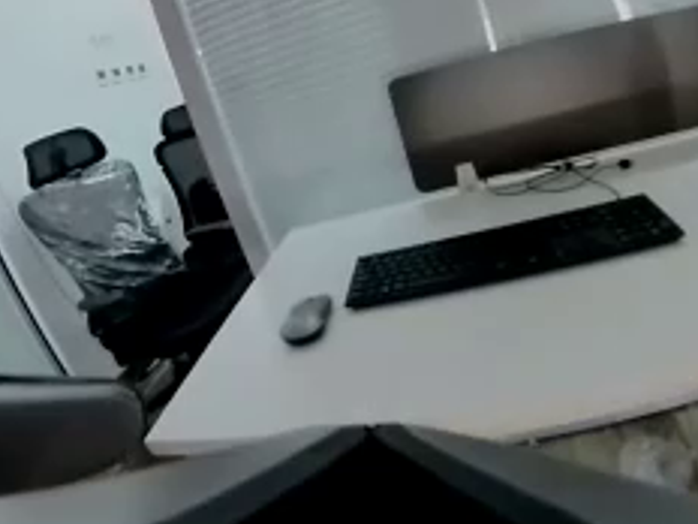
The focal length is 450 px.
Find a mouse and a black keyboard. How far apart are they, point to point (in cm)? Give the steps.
Mouse: at (308, 317), depth ≈ 58.9 cm
Black keyboard: at (624, 227), depth ≈ 54.1 cm
Gap in the image plane ≈ 42.8 cm
Depth gap = 58.9 - 54.1 = 4.8 cm
Straight-line distance = sqrt(gap in the image plane^2 + depth gap^2) = sqrt(42.8^2 + 4.8^2) = 43.1 cm
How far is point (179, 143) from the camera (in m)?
2.33
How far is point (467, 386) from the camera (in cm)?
40.4
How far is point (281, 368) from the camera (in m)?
0.52
